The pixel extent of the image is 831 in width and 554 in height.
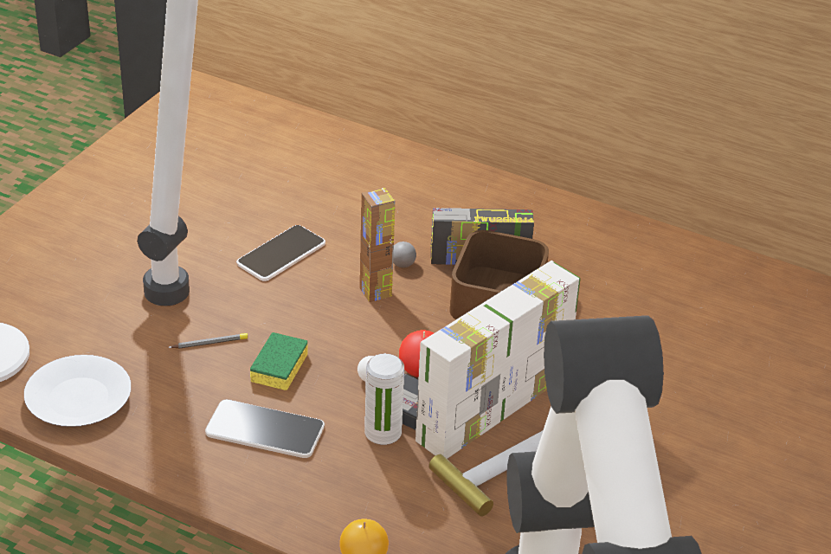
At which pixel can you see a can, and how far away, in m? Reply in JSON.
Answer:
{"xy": [383, 399], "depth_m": 2.241}

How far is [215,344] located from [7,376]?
0.313m

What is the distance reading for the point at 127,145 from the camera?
9.441 feet

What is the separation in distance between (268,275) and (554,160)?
1.832ft

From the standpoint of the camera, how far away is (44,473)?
329.9cm

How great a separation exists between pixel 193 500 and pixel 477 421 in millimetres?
416

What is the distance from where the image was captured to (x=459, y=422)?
2260 millimetres

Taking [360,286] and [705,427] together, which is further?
[360,286]

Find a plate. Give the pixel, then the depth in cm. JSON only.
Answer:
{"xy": [77, 390], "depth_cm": 236.2}

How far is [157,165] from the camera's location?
237.4cm

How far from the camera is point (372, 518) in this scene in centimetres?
218.9

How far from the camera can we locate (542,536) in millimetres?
1979

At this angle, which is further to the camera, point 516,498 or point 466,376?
point 466,376

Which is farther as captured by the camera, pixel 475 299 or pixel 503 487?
pixel 475 299

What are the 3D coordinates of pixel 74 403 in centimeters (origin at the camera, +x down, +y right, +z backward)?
(18.5, -49.6, -234.0)

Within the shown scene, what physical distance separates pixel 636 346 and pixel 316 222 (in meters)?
1.136

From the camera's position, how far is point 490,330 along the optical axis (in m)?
2.217

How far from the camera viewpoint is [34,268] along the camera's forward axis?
2.591m

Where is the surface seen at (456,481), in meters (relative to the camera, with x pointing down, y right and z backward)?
(0.283, 0.057, -2.216)
